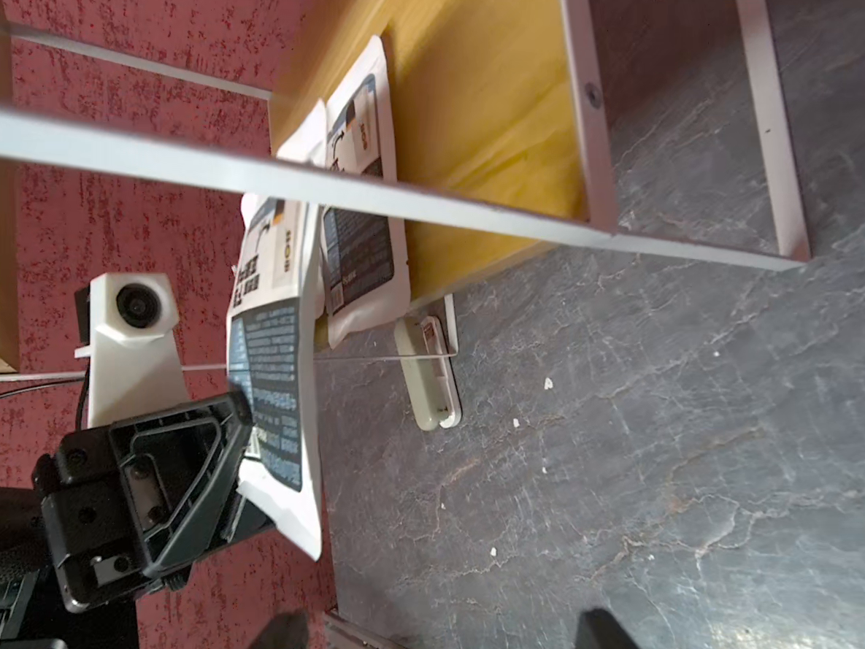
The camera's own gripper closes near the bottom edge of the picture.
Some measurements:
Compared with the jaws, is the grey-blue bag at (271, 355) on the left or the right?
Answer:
Left
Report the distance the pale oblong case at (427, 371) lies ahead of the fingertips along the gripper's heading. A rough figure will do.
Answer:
0.35 m
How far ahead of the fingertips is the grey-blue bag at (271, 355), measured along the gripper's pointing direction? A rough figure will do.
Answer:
0.08 m
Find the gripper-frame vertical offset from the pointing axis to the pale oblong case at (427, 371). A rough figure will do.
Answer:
Down 0.13 m
